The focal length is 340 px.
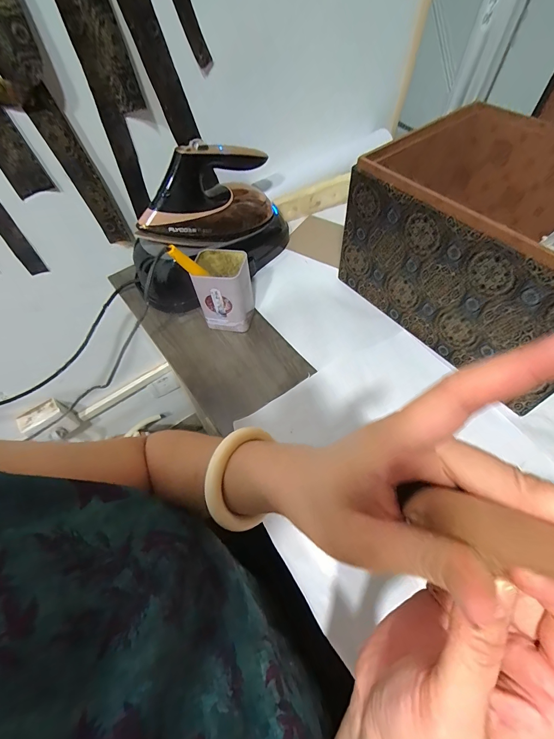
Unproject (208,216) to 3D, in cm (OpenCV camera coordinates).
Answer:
(-10.2, -22.8, 50.8)

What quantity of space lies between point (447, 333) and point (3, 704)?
20.41 inches

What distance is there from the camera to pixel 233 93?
59.9 cm

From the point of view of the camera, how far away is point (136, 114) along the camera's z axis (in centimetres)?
43.8

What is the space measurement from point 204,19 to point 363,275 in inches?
17.55

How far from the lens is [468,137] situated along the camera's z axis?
52.6 centimetres

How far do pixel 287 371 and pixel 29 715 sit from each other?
40.9 cm

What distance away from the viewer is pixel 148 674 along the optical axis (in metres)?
0.166

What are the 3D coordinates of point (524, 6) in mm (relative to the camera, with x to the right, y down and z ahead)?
(405, -592, 554)

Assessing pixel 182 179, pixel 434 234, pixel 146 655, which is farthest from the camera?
pixel 182 179

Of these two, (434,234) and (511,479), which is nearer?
(511,479)

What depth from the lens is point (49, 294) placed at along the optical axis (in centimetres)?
56.3

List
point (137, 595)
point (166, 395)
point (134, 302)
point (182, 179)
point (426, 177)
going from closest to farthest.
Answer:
point (137, 595)
point (182, 179)
point (426, 177)
point (134, 302)
point (166, 395)

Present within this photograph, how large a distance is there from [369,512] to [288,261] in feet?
1.767

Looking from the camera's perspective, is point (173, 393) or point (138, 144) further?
point (173, 393)

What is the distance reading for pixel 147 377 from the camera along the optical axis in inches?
33.30

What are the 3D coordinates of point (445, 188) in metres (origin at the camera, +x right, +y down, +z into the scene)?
(0.291, -0.311, 0.584)

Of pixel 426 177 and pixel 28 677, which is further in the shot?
pixel 426 177

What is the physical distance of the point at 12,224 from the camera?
0.463m

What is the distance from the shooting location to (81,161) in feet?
1.462

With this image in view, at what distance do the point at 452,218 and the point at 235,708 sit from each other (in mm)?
467

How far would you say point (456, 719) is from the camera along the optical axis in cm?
13.3

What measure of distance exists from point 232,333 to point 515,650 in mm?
468
